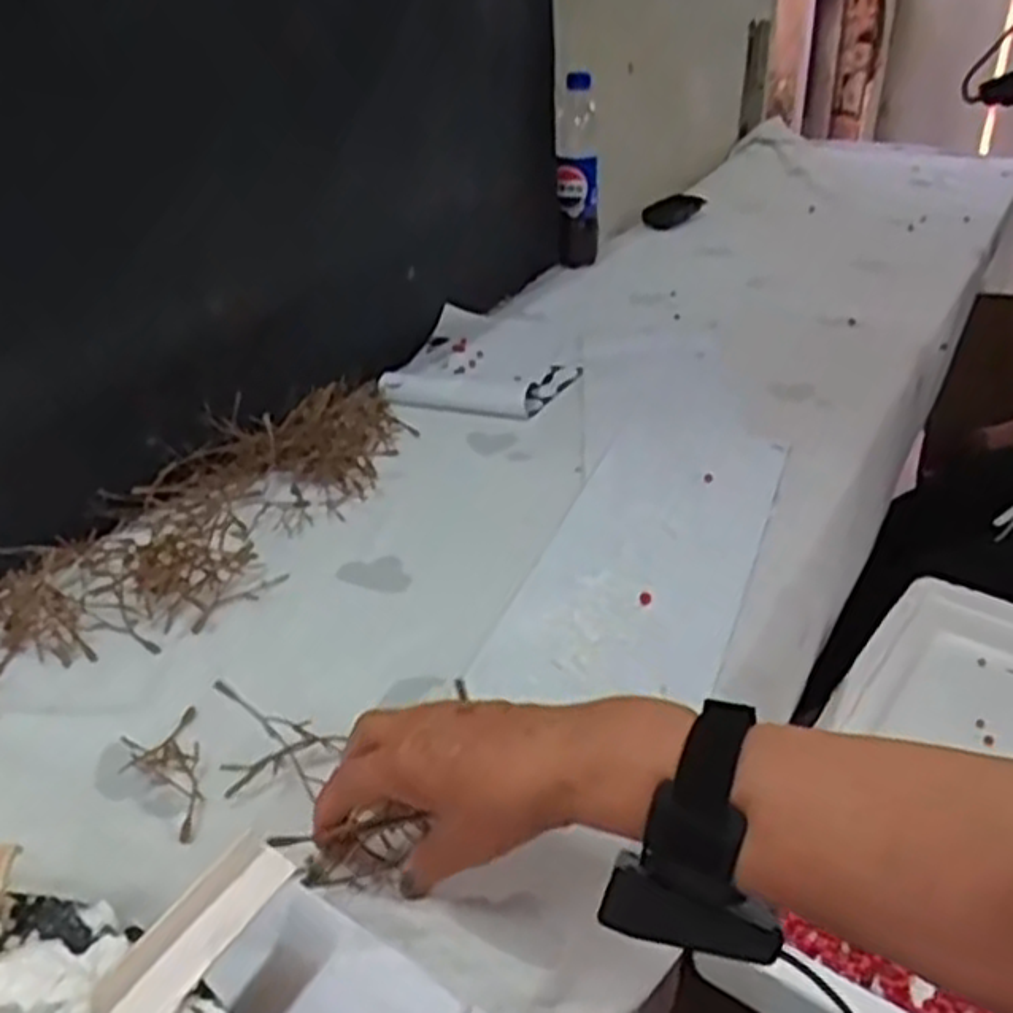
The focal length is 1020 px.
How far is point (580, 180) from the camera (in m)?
1.274
